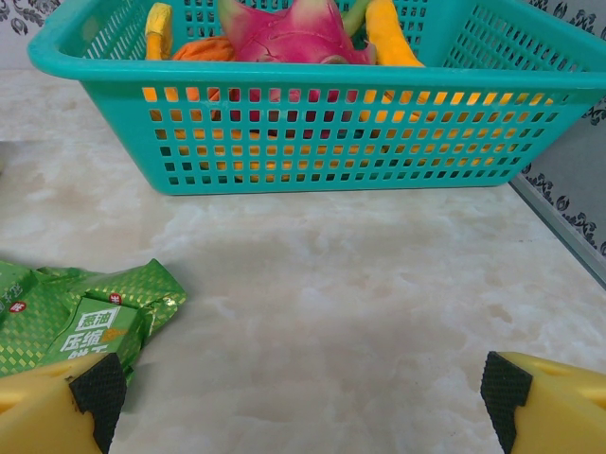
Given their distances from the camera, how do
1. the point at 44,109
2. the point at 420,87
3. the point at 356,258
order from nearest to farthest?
the point at 420,87 < the point at 356,258 < the point at 44,109

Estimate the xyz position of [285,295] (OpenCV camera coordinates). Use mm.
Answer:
(-10, 37, 212)

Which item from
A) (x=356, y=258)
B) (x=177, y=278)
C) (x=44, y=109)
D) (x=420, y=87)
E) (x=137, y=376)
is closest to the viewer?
(x=137, y=376)

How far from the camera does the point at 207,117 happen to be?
0.666ft

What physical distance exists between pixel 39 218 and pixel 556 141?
44.0 centimetres

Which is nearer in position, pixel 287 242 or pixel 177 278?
pixel 177 278

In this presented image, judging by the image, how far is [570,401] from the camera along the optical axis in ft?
0.216

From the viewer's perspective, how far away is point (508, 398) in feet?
0.273

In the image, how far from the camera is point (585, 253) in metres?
0.328

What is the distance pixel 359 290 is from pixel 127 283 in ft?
0.412

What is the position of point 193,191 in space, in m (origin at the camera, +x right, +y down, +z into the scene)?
(-0.076, -0.027, 0.258)

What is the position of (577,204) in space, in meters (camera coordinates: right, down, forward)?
(0.252, -0.024, 0.338)

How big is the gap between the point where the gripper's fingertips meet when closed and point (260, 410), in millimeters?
88

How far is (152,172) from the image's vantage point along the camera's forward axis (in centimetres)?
24.0

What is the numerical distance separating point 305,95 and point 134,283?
0.426ft

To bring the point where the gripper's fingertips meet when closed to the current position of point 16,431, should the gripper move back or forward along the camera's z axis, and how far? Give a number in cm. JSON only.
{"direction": "back", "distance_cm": 3.3}

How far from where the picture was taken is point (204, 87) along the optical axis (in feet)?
0.599

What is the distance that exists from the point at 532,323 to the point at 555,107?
0.132 meters

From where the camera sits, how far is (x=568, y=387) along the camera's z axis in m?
0.071

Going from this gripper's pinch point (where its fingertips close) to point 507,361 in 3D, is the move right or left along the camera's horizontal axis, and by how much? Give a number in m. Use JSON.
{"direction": "right", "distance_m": 0.046}

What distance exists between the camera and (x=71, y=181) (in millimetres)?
268

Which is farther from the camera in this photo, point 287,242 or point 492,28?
point 492,28

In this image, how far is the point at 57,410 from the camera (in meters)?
0.069

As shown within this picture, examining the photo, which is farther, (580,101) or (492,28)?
(492,28)

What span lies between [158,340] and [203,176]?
109 millimetres

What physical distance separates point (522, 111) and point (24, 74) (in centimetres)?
45.8

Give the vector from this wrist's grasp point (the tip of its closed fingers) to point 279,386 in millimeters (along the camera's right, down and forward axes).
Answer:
(-12, 38, 82)
